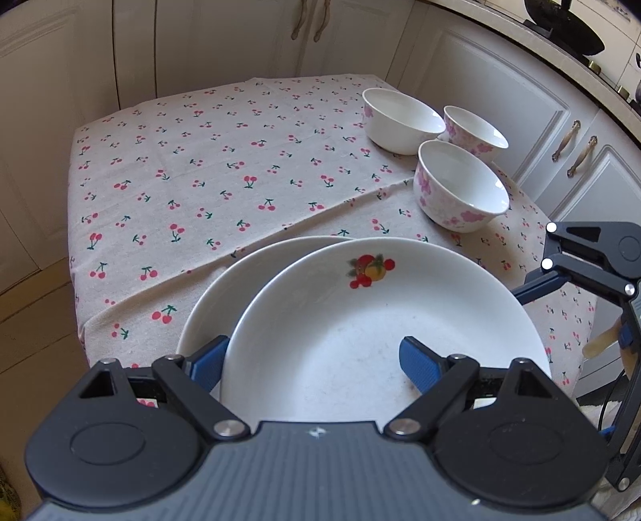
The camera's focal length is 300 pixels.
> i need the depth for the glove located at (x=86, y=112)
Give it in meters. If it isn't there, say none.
none
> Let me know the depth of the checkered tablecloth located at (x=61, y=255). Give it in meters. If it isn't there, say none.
none
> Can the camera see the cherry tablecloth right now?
yep
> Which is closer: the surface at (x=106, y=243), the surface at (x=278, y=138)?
surface at (x=106, y=243)
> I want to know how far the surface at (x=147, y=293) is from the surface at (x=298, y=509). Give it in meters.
0.188
